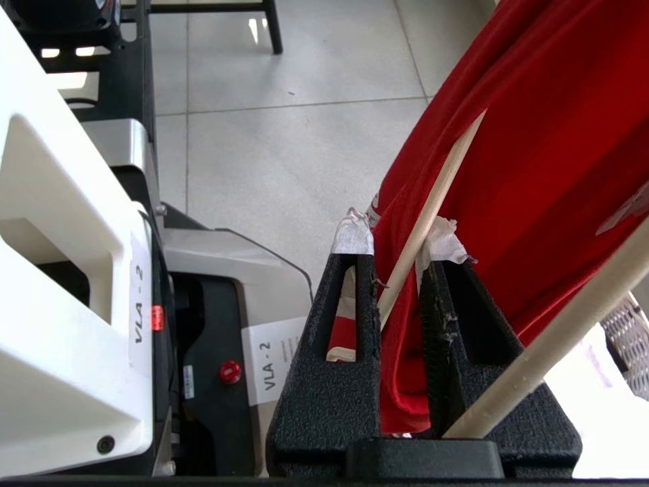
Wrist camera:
For the point at <620, 356> and the point at <627, 442>, whose distance to the camera is larger?
point at <620, 356>

depth from camera for the point at <360, 139>
Use cm.
107.5

How far into the scene is the point at <15, 361>, counting from the camera, in cm?
17.6

Please tell me the depth of the point at <183, 385> as seen from the camera. Use cm.
56.6

The point at <117, 135> or the point at <280, 134>, farther from camera?
point at <280, 134>

Next, the distance between the point at <620, 356> and the point at <360, 139>. Use cm.
73.9

